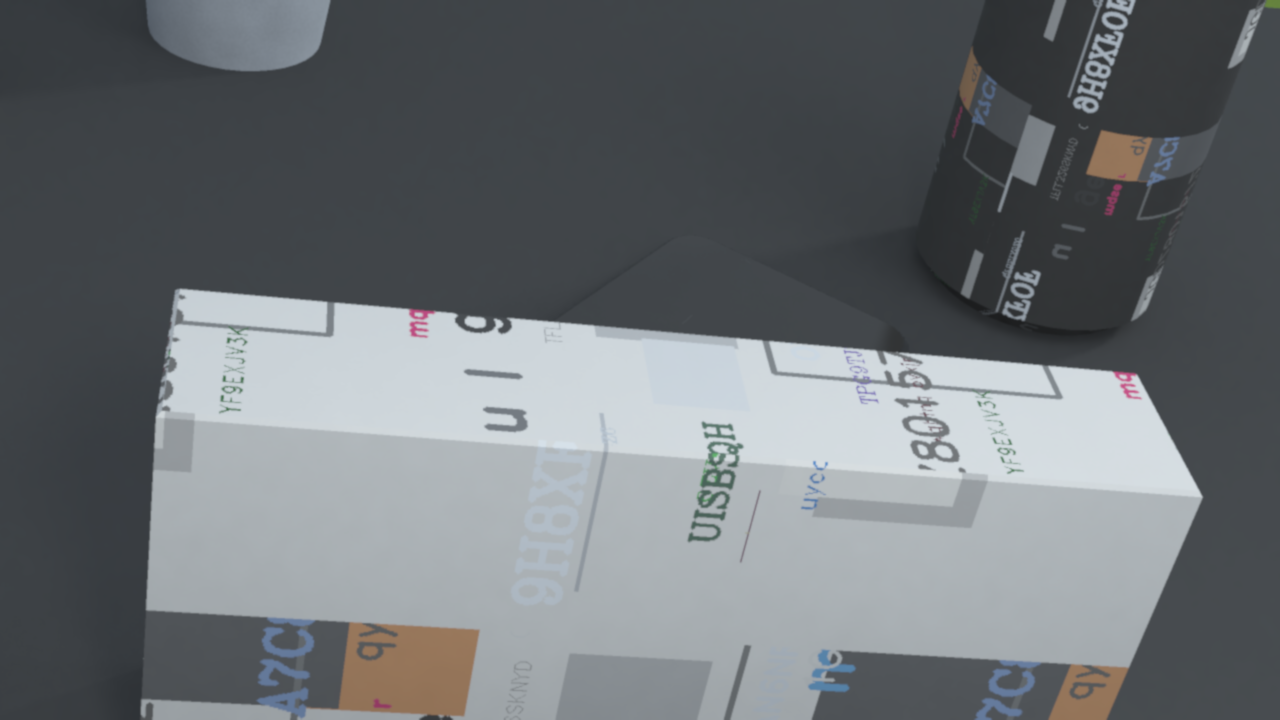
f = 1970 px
The vector from the box at (637, 524) to the spot at (537, 39) has a length of 35.3 cm.
The camera is separated from the box at (637, 524) by 33.9 cm.
The depth at the spot at (654, 618) is 35.2 cm.
From the viewpoint of this photo, the spot at (763, 93) is 66.0 cm away.
